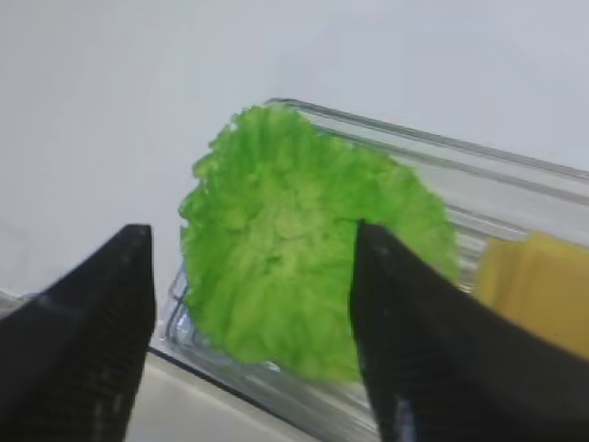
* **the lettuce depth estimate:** 28 cm
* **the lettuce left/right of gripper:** right
